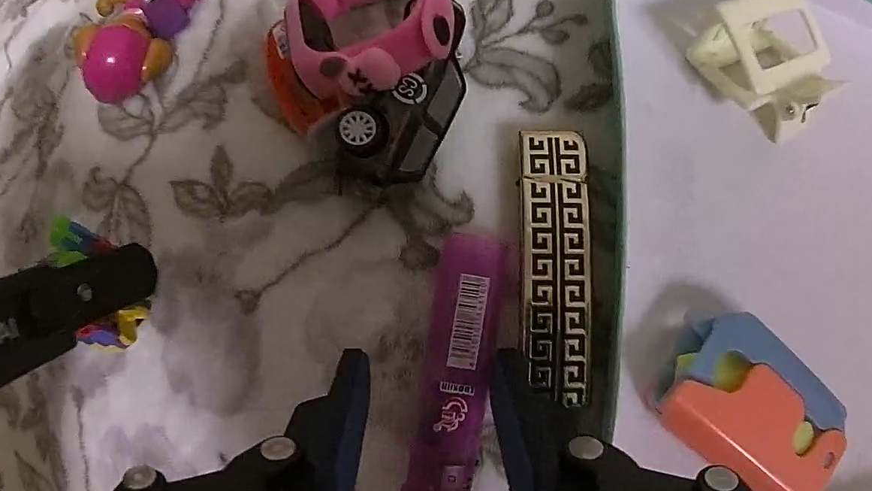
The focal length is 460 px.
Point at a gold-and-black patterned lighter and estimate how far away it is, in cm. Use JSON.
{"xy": [553, 269], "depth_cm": 12.2}
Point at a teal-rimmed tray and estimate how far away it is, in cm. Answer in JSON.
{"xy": [702, 216], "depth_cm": 12.9}
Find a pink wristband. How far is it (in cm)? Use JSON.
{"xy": [375, 22], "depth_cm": 16.5}
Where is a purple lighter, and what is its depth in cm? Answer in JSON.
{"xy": [454, 365], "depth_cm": 12.4}
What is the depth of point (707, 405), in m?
0.099
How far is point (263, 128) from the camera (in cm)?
16.2
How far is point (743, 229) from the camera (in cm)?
12.6
